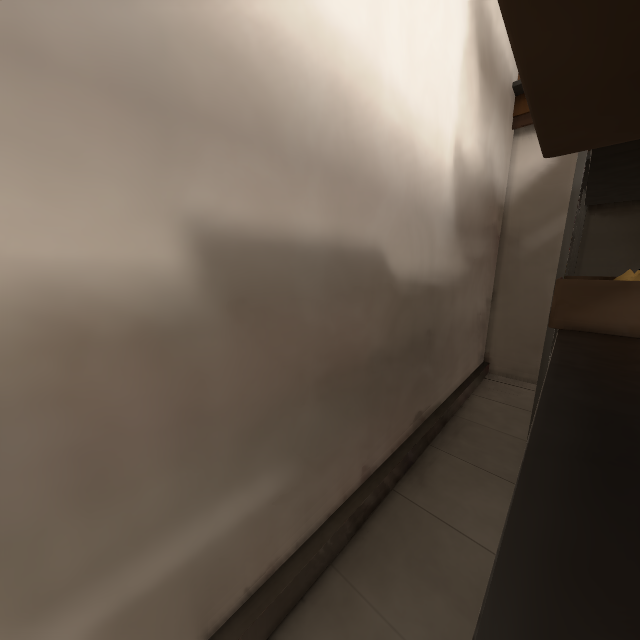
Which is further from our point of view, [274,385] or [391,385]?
[391,385]

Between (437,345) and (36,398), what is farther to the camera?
(437,345)

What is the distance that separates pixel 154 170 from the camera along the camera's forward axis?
40.1 cm

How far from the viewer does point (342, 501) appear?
0.936 m

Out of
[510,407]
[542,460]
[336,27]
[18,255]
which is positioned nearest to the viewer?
[542,460]

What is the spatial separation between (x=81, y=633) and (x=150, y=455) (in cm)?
28.0

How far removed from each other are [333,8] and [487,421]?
1.964 metres

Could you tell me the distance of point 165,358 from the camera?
0.449 m

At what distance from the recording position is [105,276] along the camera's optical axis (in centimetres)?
37.6

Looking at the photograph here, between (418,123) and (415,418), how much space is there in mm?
1292

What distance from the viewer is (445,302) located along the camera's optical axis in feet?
4.685

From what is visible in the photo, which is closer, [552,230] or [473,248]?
[473,248]

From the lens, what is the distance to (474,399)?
1887 mm

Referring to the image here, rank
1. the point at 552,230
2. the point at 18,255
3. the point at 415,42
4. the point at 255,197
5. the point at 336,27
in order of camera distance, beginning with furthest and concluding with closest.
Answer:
the point at 552,230, the point at 415,42, the point at 336,27, the point at 255,197, the point at 18,255

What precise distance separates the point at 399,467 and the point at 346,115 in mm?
1302

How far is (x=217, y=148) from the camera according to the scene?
46.3 cm

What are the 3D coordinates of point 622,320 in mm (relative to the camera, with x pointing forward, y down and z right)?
(699, 1, 809)

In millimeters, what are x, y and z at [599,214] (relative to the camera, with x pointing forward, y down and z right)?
(1195, -483, 1280)

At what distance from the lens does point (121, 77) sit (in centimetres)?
35.9

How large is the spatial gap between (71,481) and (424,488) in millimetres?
1205

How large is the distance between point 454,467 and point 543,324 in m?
1.523

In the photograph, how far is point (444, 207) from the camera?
48.65 inches

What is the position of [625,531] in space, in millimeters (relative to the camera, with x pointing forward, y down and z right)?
(187, 151, 219)
